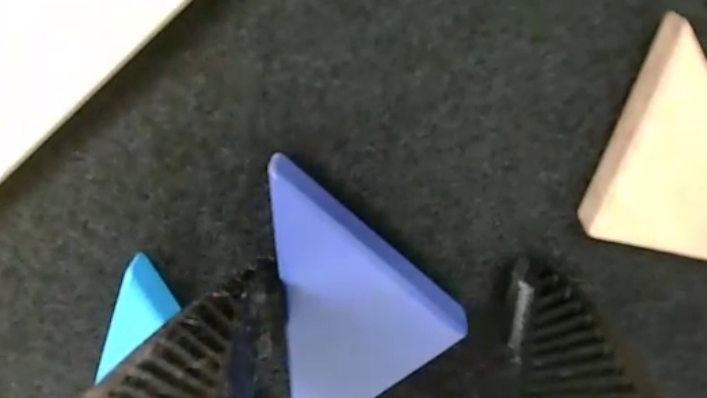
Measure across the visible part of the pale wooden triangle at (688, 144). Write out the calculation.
Actual span ~ 3.3 cm
Endpoints: (667, 252), (705, 59)
Apparent span = sqrt((705 - 667)**2 + (252 - 59)**2) = 197 px
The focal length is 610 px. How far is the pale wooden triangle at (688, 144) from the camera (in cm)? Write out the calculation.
Distance from the camera = focal length * actual span / apparent span = 610 * 3.3 / 197 = 10.2 cm
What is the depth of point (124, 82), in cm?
10.7
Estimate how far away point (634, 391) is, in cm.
8.9
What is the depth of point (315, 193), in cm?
10.9
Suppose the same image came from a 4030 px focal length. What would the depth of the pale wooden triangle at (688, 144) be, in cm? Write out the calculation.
Distance from the camera = focal length * actual span / apparent span = 4030 * 3.3 / 197 = 67.5 cm
